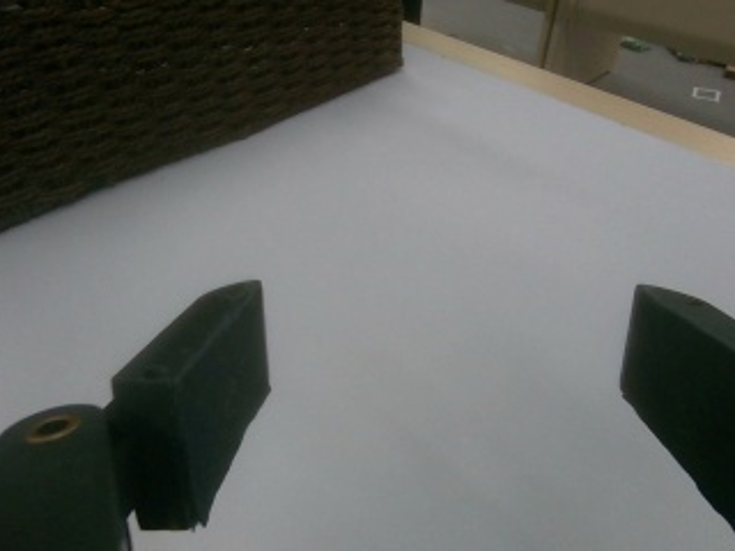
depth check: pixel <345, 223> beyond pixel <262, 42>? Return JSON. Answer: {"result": false}
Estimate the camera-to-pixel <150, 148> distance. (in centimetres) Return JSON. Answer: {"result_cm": 34.9}
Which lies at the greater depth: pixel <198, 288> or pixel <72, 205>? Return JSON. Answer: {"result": "pixel <72, 205>"}
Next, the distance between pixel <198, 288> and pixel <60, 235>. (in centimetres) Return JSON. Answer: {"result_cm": 10.5}
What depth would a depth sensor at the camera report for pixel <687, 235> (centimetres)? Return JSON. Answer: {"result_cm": 30.0}
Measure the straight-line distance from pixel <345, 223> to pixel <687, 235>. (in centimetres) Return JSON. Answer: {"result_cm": 21.5}
